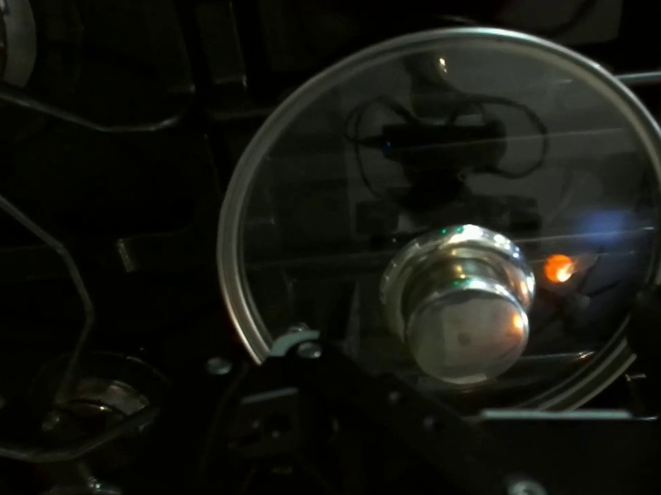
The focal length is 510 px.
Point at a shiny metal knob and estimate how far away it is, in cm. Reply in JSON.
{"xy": [458, 276], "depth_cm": 17.4}
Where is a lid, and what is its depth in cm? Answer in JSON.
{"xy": [465, 129], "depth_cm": 20.4}
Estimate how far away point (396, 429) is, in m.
0.08
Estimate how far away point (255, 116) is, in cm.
19.6
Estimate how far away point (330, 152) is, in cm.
20.7
